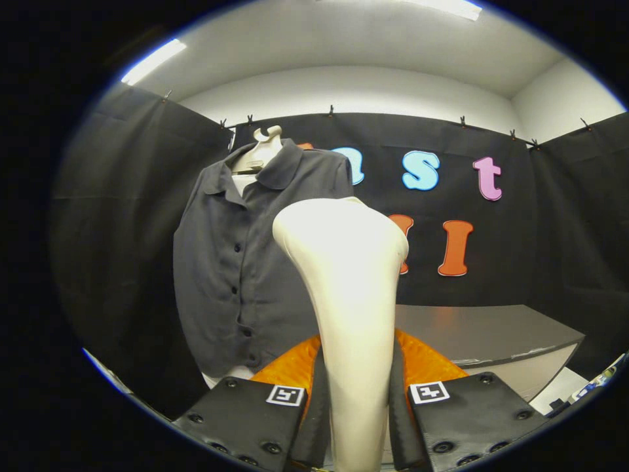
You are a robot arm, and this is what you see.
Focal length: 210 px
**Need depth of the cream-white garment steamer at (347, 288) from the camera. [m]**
0.113 metres

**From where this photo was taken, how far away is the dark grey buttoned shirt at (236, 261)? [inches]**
17.5 inches

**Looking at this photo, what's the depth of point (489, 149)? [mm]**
913 millimetres

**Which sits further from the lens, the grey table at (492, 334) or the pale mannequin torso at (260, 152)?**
the pale mannequin torso

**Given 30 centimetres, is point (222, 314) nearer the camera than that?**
no

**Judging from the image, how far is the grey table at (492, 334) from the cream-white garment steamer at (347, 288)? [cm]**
47.1 centimetres

